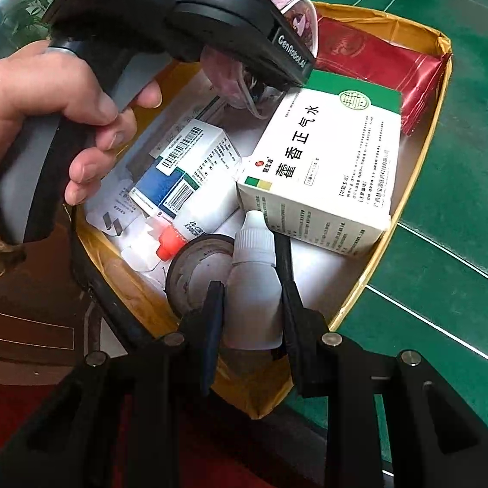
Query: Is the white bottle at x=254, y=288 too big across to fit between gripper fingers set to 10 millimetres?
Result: Yes
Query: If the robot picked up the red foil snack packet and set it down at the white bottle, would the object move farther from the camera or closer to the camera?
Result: Closer
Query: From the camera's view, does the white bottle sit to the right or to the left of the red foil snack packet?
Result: Left
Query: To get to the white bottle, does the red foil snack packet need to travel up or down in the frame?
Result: Down
